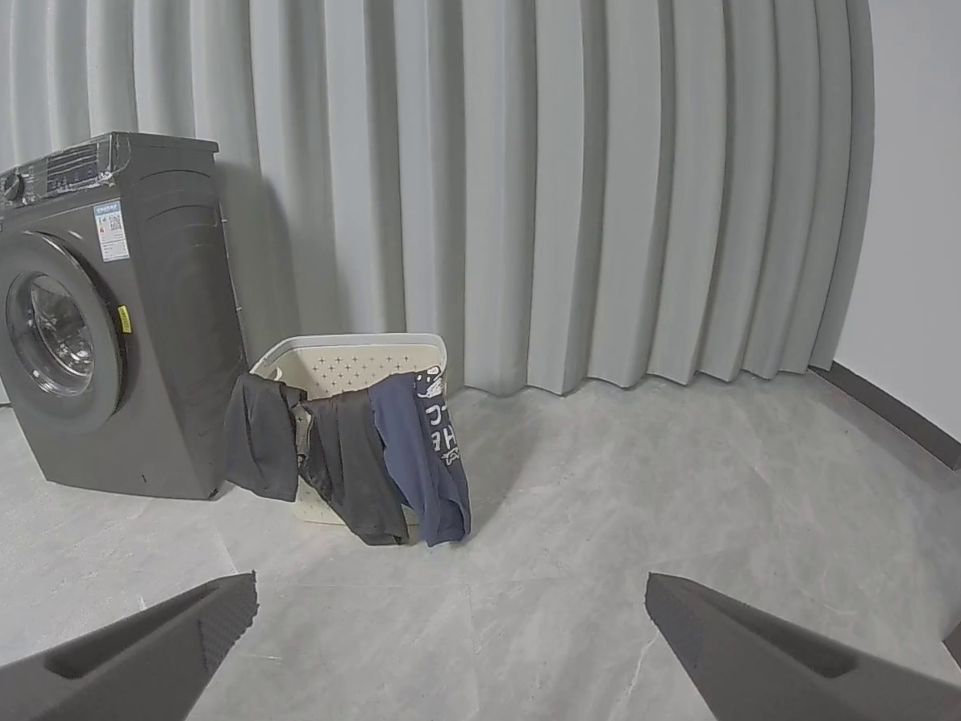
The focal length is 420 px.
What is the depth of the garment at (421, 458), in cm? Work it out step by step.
Physical size ≈ 13.4 cm
Edge pixels: (386, 467), (459, 449)
Size in the image = √((459 - 386)² + (467 - 449)²) = 75 px
Distance = focal length × physical size / size in the image = 420 × 13.4 / 75 = 75.0 cm
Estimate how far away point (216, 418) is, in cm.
97.1
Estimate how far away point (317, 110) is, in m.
1.04
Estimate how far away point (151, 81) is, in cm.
91.2
